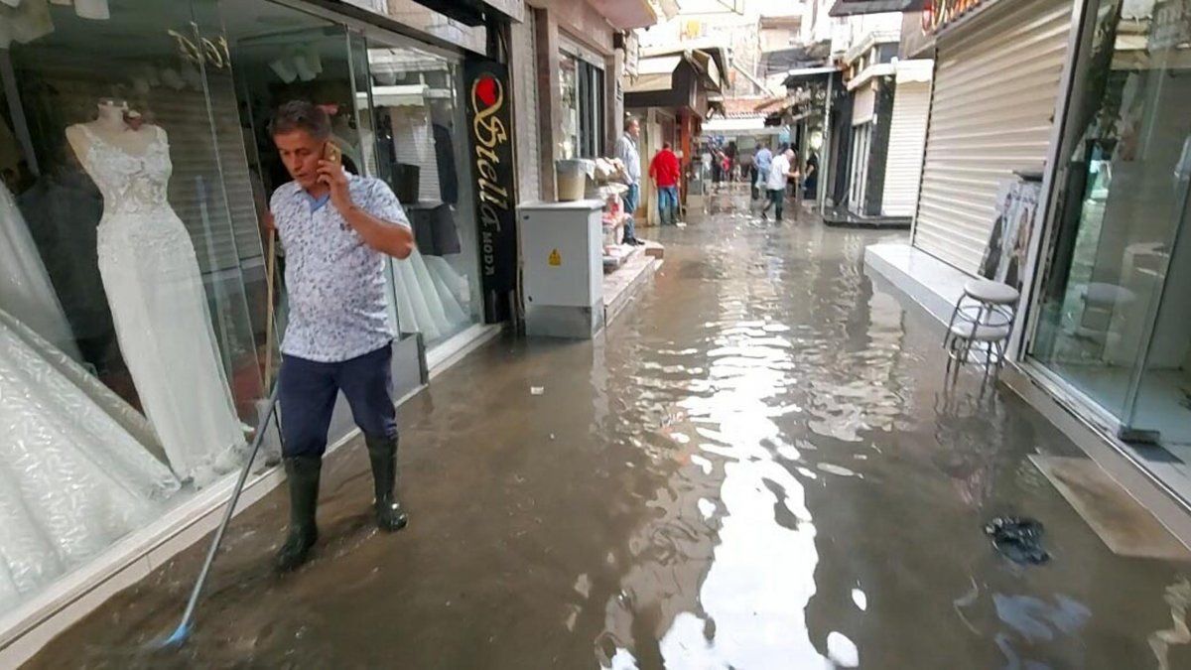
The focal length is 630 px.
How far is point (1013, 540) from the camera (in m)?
2.520
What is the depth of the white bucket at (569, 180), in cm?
548.4
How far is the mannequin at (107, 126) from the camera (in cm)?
261.1
